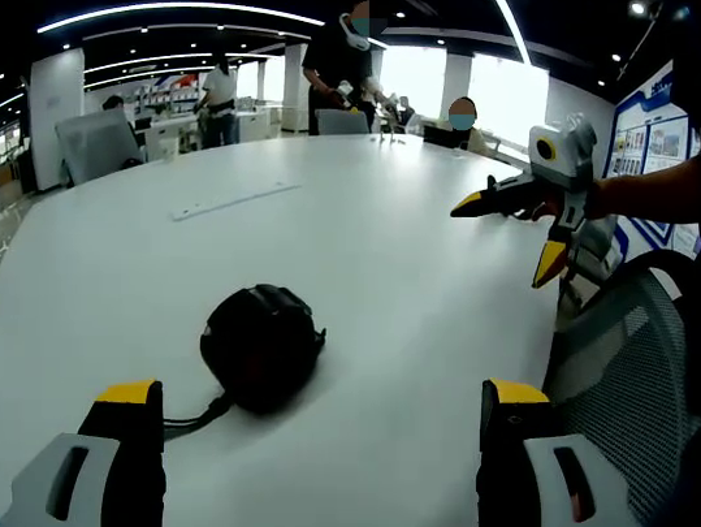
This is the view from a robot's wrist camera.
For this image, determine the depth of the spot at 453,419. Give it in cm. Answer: approximately 20.2cm
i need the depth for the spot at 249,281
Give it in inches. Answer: approximately 12.7in
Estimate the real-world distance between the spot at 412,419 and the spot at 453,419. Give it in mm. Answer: approximately 38mm
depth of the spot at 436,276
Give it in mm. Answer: approximately 377mm
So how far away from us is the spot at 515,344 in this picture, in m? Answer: approximately 0.275m
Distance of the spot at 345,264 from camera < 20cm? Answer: nope
